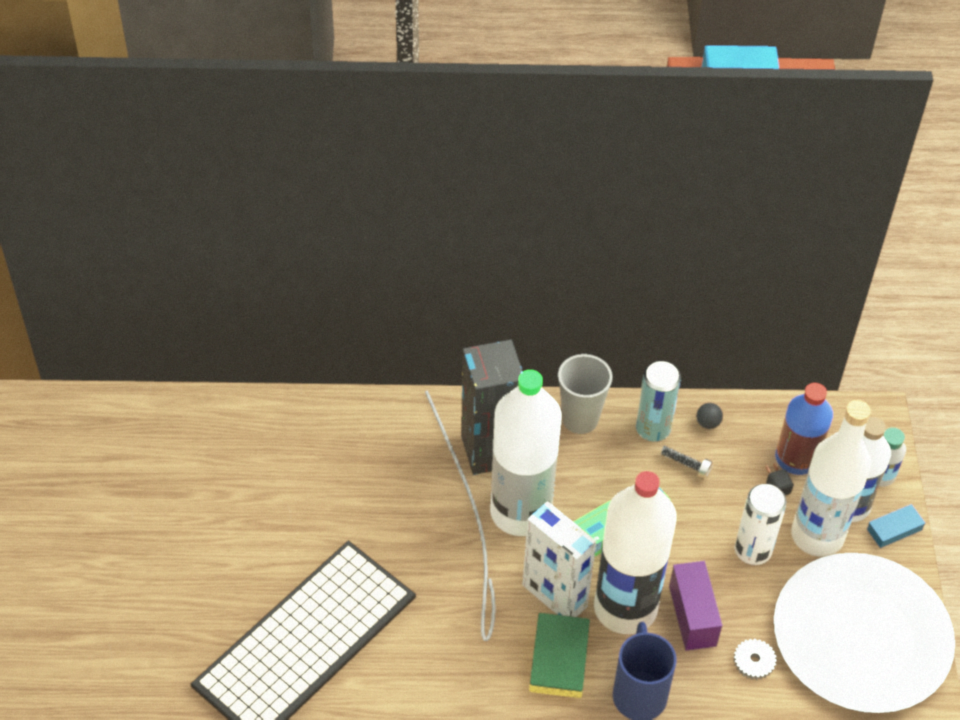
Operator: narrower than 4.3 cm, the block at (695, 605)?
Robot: No
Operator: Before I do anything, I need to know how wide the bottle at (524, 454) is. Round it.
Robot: It measures about 8 cm.
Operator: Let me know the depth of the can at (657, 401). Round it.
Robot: 249 cm.
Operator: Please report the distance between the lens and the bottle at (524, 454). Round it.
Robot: The depth is 230 cm.
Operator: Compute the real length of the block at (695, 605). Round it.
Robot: It measures roughly 12 cm.
